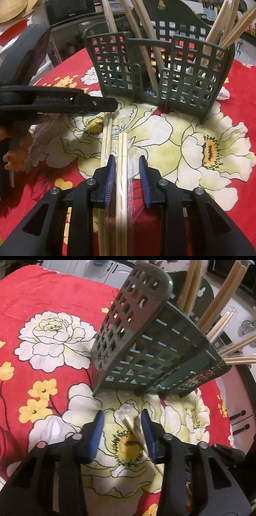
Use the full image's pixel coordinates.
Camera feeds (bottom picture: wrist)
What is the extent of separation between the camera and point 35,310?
0.379ft

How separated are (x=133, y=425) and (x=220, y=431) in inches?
11.74

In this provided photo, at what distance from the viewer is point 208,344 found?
0.263 ft

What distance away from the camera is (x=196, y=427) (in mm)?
191

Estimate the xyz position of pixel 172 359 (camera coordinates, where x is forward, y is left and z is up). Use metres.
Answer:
(0.100, -0.039, 0.024)

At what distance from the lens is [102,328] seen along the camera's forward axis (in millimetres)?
121

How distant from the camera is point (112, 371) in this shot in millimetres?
101

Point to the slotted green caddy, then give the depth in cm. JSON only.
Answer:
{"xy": [152, 346], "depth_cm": 8.1}

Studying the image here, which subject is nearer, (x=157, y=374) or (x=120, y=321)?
(x=120, y=321)

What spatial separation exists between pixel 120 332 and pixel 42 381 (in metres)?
0.08

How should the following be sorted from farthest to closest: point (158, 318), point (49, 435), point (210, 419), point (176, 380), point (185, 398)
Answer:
point (210, 419) → point (185, 398) → point (176, 380) → point (49, 435) → point (158, 318)

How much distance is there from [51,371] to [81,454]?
0.276ft

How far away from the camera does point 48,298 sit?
0.14 metres

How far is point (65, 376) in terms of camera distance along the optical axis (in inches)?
4.31

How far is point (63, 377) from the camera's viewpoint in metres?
0.11

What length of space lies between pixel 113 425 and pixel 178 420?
10.7 cm

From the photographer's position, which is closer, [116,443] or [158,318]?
[158,318]

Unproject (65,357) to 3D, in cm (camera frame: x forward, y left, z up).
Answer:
(11.7, 6.8, 3.3)
